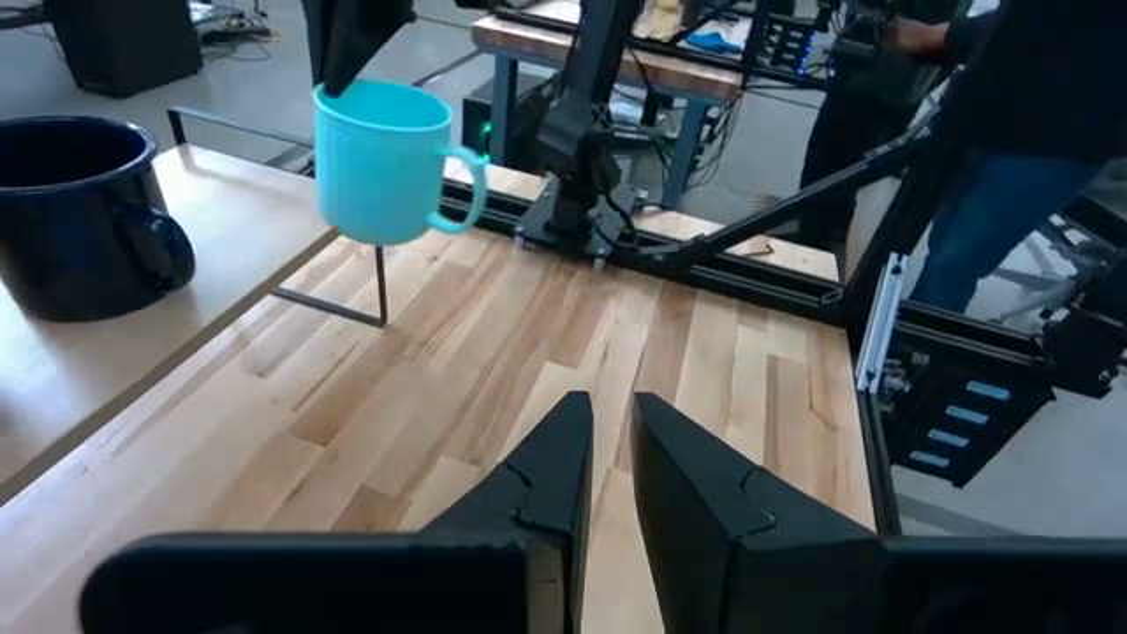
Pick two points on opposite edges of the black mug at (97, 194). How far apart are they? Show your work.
Actual size ≈ 12.6 cm
Opposite edges: (97, 118), (97, 317)
Size in the image = 317 - 118 = 199 px
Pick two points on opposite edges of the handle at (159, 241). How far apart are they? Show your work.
Actual size ≈ 4.9 cm
Opposite edges: (143, 206), (180, 286)
Size in the image = sqrt((180 - 143)^2 + (286 - 206)^2) = 88 px
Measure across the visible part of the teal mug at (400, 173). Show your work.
Actual size ≈ 11.1 cm
Opposite edges: (399, 86), (402, 242)
Size in the image = sqrt((402 - 399)^2 + (242 - 86)^2) = 156 px
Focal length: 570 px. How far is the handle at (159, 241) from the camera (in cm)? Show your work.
Distance from the camera = focal length * actual size / size in the image = 570 * 4.9 / 88 = 31.7 cm
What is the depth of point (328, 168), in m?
0.354
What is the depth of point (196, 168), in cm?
50.0
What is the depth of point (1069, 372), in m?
0.668
